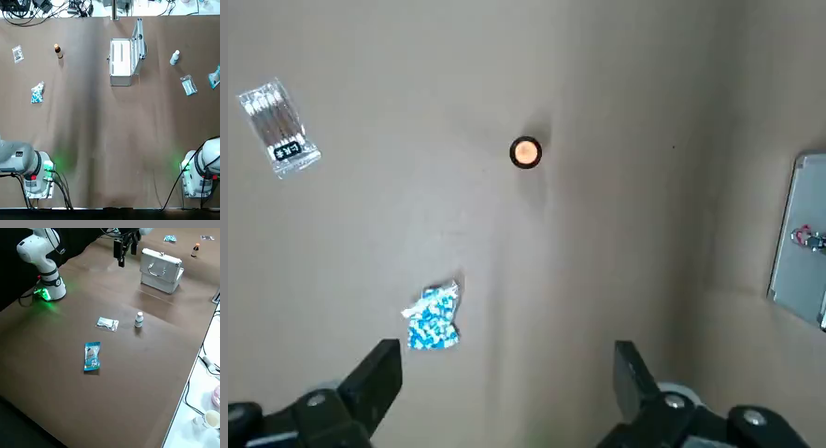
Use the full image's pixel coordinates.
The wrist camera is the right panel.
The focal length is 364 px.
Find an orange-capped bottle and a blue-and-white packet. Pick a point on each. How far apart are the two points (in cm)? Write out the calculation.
Orange-capped bottle: pixel (525, 152), depth ~ 47.9 cm
Blue-and-white packet: pixel (432, 318), depth ~ 59.7 cm
Gap across the image ~ 29.3 cm
Depth gap = 59.7 - 47.9 = 11.8 cm
Straight-line distance = sqrt(gap across the image**2 + depth gap**2) = sqrt(29.3**2 + 11.8**2) = 31.6 cm
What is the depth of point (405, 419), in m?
0.645
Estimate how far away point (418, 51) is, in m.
0.531
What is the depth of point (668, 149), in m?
0.570
